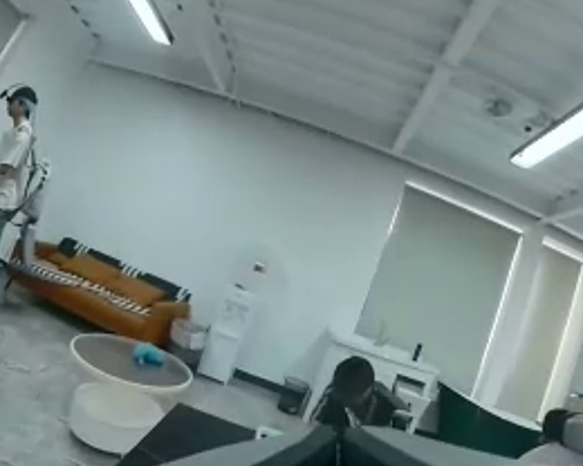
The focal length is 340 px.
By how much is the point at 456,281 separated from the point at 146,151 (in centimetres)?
372.1

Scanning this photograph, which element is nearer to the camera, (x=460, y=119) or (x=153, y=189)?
(x=460, y=119)

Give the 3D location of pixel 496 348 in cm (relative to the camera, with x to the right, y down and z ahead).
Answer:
(223.4, 125.7, 315.9)

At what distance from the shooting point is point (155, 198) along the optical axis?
11.919 feet

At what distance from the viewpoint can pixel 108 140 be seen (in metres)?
3.776

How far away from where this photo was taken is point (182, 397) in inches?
91.83

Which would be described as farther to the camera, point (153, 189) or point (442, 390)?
point (153, 189)

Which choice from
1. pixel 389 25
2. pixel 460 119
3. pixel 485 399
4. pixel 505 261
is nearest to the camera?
pixel 389 25

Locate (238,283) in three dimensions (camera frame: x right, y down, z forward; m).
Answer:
(-0.496, 0.466, 3.145)

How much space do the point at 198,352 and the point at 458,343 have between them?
8.761 feet

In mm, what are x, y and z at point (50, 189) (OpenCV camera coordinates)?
(-2875, -555, 3703)

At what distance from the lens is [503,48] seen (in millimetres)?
1776

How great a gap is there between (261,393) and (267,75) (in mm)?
3120

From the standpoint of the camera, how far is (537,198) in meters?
3.155

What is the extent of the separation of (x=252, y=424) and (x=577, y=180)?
3635mm

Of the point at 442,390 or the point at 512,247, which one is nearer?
the point at 442,390

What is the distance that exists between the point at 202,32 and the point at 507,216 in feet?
11.959

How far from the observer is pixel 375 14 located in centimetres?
204.3

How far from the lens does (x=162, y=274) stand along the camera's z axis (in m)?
3.487

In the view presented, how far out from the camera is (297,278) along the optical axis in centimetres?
337.9

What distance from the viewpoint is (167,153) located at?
3.712 meters

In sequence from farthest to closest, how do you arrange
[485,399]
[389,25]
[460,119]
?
[485,399]
[460,119]
[389,25]

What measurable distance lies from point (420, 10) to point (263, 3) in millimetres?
1172
